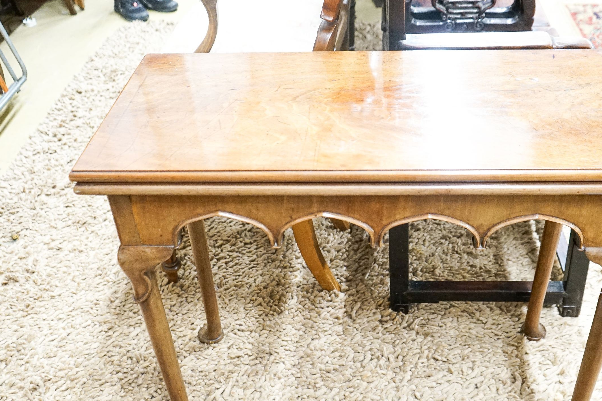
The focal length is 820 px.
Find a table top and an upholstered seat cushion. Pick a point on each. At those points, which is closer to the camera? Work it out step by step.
Table top: at (380, 122), depth ≈ 127.4 cm
Upholstered seat cushion: at (252, 25), depth ≈ 214.6 cm
Compare the depths: 127.4 < 214.6
Closer: table top
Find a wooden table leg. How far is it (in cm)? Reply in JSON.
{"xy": [596, 349], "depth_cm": 134.1}
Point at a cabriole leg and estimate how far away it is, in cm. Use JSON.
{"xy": [161, 339], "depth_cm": 137.5}
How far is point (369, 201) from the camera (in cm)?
121.0
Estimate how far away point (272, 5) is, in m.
2.23
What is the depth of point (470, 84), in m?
1.36
